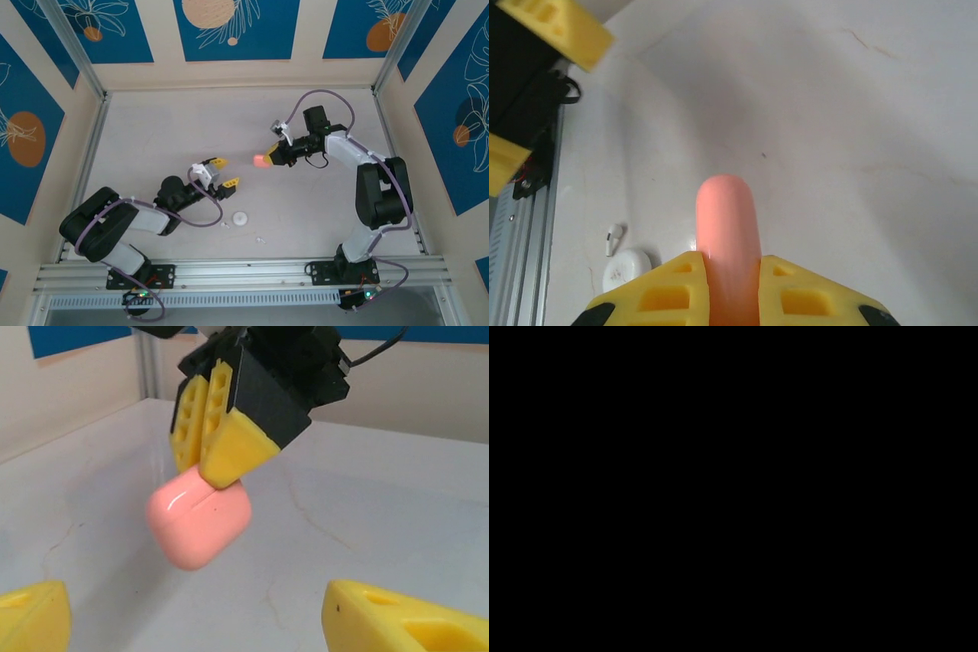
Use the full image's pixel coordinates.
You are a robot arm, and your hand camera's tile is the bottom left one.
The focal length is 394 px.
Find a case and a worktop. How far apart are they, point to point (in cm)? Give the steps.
Case: pixel (199, 520), depth ≈ 19.0 cm
Worktop: pixel (390, 514), depth ≈ 40.3 cm
Offset in the image plane ≈ 20.4 cm
Depth offset = 40.3 - 19.0 = 21.3 cm
Total distance = sqrt(offset in the image plane^2 + depth offset^2) = sqrt(20.4^2 + 21.3^2) = 29.5 cm
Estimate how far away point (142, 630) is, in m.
0.289
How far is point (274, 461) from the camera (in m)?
0.529
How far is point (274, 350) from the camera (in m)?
0.217
